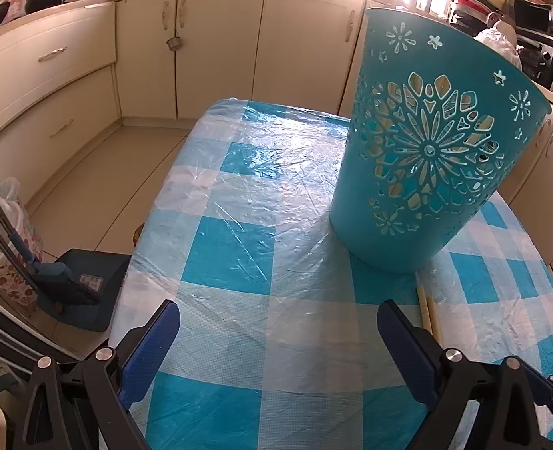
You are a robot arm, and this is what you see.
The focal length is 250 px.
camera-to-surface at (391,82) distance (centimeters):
9.2
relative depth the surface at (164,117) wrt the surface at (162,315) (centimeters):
95.6
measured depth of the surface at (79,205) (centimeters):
70.2
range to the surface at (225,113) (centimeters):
29.4
